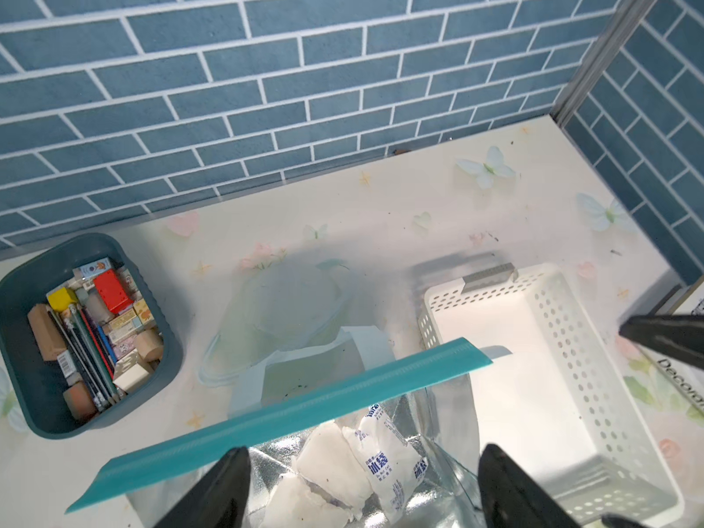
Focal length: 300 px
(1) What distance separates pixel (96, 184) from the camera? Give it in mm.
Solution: About 484 millimetres.
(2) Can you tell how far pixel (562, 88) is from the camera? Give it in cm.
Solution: About 64.3 centimetres.
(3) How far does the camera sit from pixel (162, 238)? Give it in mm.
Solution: About 514 millimetres.
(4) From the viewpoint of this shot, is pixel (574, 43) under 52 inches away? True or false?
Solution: True.
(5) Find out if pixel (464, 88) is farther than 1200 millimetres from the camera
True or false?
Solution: False.
